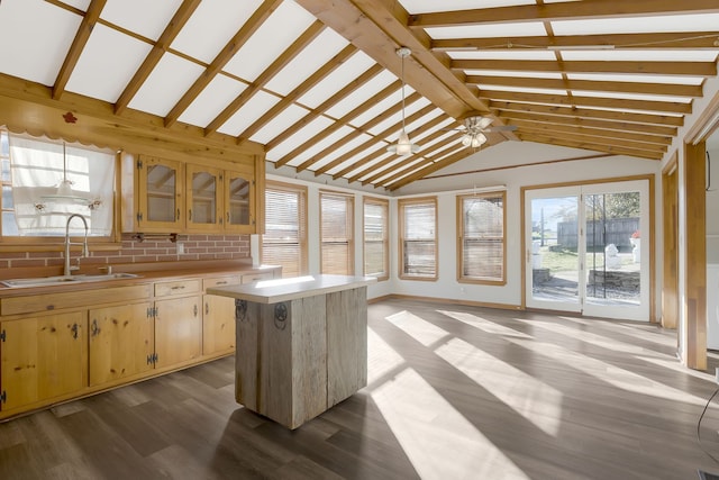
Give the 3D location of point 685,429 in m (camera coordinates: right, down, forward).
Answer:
(2.20, 1.28, 2.45)

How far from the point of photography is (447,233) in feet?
24.1

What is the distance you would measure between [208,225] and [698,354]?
519 centimetres

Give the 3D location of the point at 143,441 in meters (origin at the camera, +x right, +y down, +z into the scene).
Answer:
(-1.40, 1.31, 2.36)

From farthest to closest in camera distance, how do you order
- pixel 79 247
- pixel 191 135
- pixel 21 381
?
pixel 191 135 > pixel 79 247 > pixel 21 381

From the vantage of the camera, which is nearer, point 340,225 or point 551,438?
point 551,438

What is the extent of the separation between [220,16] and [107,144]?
1.66 meters

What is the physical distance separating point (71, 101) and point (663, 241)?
24.1 ft

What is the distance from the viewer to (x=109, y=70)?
303 centimetres

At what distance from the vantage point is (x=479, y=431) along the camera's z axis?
245cm

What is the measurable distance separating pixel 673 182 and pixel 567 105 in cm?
250

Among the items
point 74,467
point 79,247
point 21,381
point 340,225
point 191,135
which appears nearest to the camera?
point 74,467

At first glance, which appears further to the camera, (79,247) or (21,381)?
(79,247)

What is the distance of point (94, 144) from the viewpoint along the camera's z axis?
336 cm

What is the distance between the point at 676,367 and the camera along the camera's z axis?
362cm

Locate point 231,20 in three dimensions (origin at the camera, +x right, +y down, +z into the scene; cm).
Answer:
(-99, -171, 284)

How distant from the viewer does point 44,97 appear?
3020 mm

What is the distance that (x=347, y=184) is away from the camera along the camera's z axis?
697 cm

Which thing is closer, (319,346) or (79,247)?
(319,346)

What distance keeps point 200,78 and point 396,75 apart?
199cm

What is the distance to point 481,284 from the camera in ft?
22.8

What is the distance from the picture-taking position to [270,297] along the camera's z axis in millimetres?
2209

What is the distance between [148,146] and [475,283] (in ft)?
19.0
